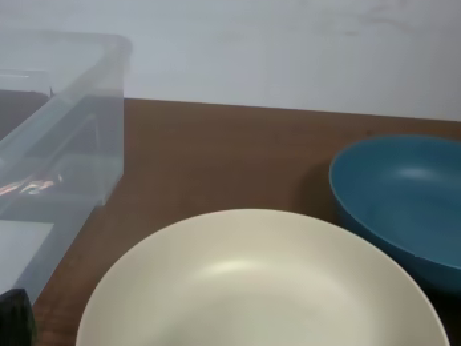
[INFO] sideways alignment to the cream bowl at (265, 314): 16mm to the right
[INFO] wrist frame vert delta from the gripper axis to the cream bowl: 154mm down
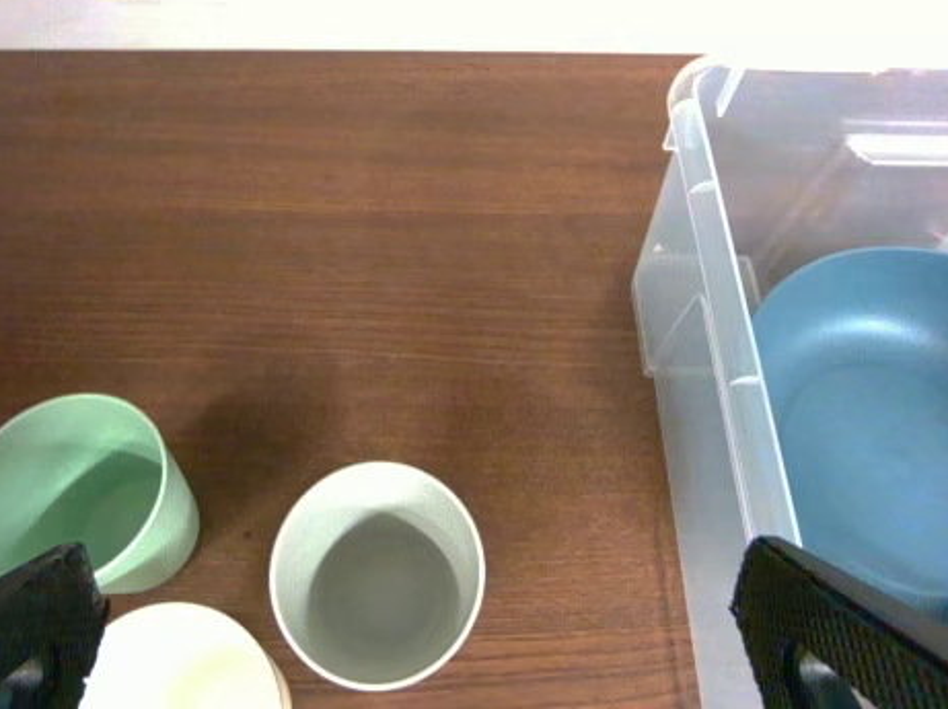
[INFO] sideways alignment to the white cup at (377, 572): 21mm to the left
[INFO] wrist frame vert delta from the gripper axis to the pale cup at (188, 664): 176mm down
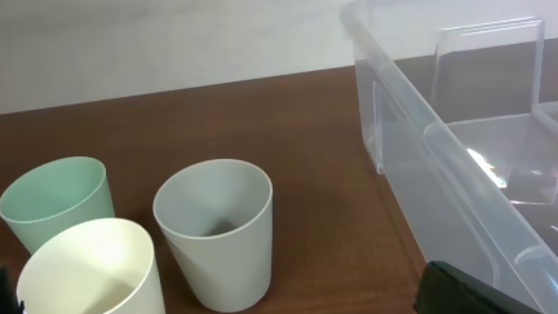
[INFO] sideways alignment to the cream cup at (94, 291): 83mm to the left
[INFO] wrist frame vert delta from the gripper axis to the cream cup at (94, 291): 140mm down
